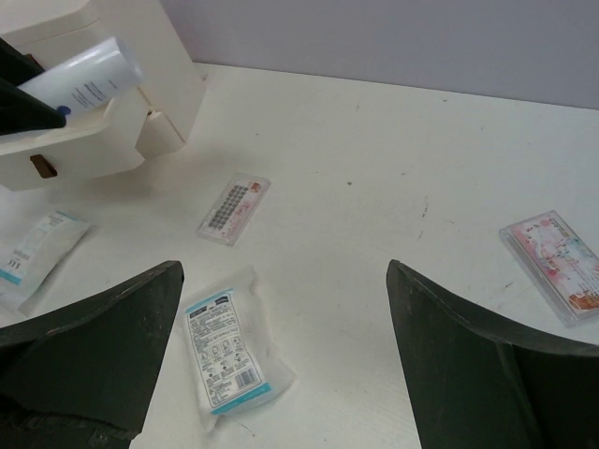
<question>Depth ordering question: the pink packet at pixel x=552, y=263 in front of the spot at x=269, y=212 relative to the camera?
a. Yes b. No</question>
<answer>a. Yes</answer>
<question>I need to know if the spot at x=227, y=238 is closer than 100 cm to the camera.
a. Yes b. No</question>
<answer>a. Yes</answer>
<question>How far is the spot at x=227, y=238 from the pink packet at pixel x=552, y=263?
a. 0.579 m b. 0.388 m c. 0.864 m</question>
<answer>b. 0.388 m</answer>
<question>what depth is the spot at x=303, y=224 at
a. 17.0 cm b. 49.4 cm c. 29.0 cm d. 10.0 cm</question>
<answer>b. 49.4 cm</answer>
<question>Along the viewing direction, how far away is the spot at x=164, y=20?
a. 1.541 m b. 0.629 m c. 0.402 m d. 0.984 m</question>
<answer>b. 0.629 m</answer>
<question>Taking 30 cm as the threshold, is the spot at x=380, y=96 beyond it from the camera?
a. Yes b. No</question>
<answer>a. Yes</answer>
